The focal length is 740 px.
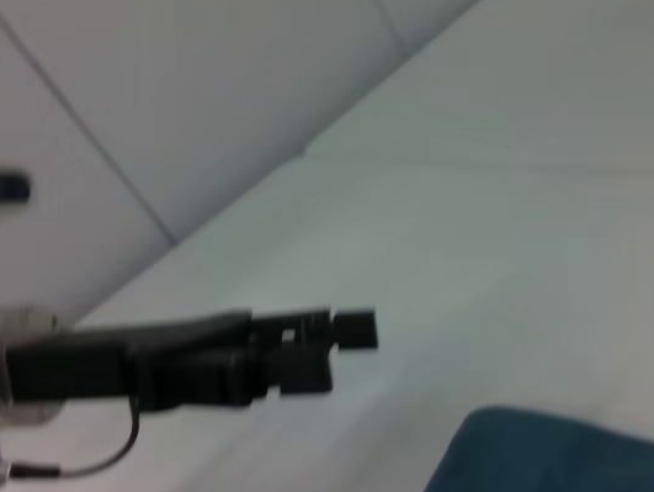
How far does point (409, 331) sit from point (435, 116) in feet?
1.094

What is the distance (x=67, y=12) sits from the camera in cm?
76.7

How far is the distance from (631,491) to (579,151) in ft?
0.983

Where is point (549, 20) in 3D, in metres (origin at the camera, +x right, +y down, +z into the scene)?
(0.236, -0.238, 0.786)

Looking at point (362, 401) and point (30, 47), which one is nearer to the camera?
point (362, 401)

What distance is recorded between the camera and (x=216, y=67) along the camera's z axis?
851 millimetres

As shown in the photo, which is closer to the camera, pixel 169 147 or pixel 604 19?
pixel 604 19

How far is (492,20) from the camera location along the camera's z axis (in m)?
0.884

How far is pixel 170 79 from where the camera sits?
0.828 m

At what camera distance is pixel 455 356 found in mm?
416

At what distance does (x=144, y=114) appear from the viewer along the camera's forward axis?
0.822 meters

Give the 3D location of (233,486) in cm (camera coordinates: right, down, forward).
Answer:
(-5.3, 13.7, 43.2)

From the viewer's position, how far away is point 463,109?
712 millimetres

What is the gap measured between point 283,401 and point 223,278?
0.231 meters

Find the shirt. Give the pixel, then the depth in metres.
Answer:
(572, 479), 0.312 metres

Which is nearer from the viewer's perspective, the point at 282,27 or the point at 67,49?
the point at 67,49

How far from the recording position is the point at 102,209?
2.686ft

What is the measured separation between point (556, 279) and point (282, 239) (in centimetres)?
30.9
